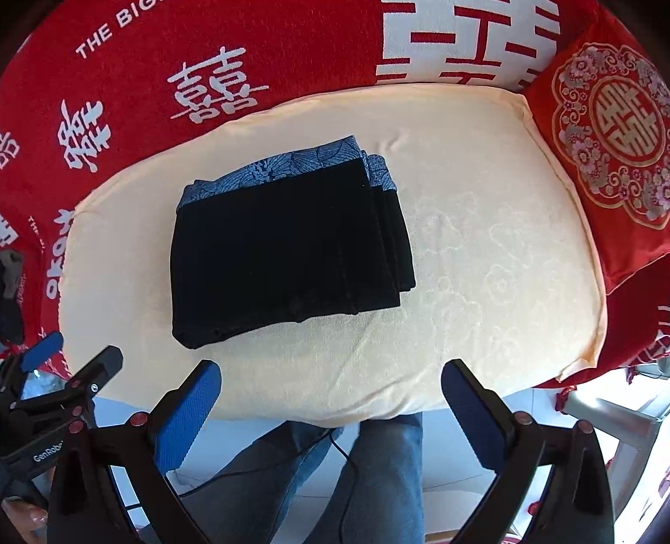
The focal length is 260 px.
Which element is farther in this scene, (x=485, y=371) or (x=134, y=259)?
(x=134, y=259)

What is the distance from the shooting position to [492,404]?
2.82 inches

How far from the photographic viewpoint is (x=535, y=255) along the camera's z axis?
280mm

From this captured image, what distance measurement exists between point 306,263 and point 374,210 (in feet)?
0.28

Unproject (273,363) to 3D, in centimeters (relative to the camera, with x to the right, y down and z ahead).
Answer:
(-7.7, 11.4, 31.0)

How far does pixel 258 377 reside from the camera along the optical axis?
1.028ft

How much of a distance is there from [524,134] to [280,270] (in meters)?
0.46

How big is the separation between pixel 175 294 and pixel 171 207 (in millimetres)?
210

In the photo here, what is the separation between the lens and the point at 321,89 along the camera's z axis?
370 mm

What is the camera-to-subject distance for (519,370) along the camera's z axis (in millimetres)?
261

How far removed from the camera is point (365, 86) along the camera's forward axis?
0.37 metres

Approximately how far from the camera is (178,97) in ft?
1.04

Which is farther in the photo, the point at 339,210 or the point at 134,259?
the point at 134,259

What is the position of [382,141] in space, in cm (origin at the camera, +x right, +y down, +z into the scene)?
(7.0, -19.4, 35.0)

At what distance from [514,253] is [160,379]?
1.842ft

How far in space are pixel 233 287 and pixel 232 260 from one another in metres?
0.03

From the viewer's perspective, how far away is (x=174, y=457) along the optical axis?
6.4 cm

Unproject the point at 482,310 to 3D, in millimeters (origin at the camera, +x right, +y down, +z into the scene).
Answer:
(178, 45, 280)

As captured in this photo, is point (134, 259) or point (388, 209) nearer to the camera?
point (388, 209)

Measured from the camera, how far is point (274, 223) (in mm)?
268

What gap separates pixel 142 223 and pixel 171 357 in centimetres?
26.2
